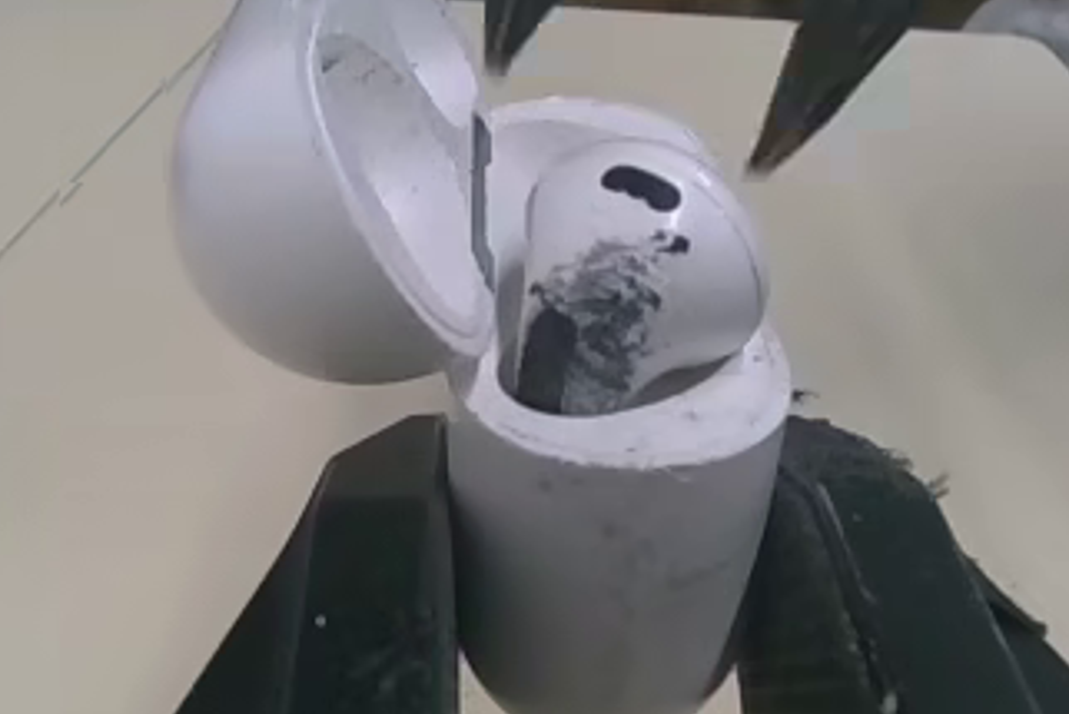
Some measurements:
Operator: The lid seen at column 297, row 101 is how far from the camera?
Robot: 2.8 in
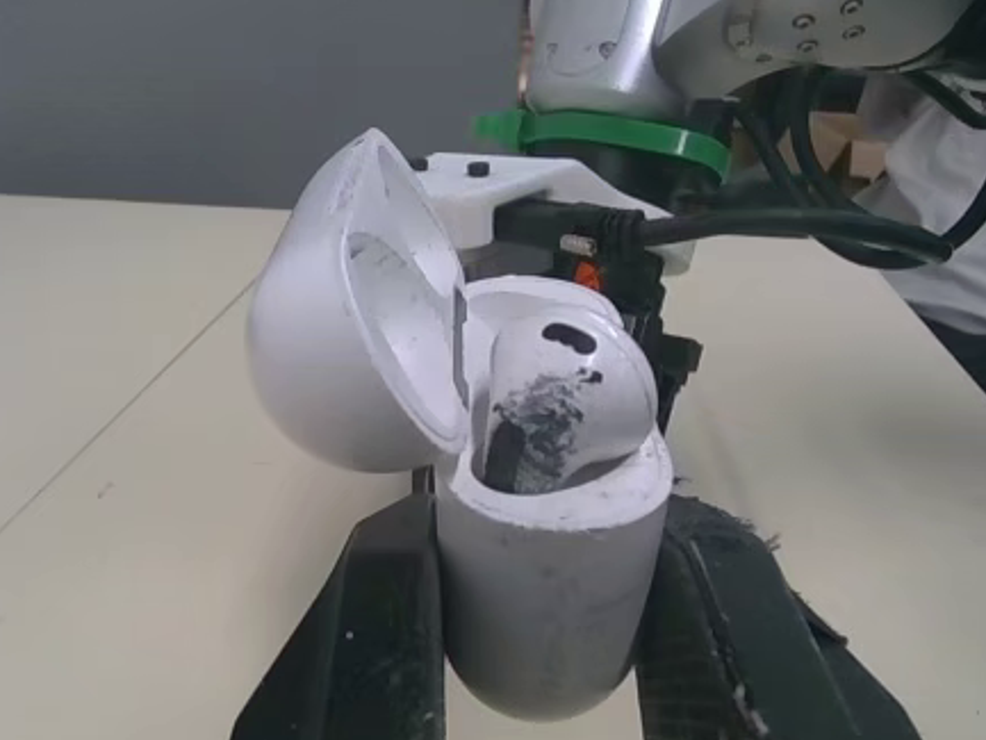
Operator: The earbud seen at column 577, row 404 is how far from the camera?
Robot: 2.8 in
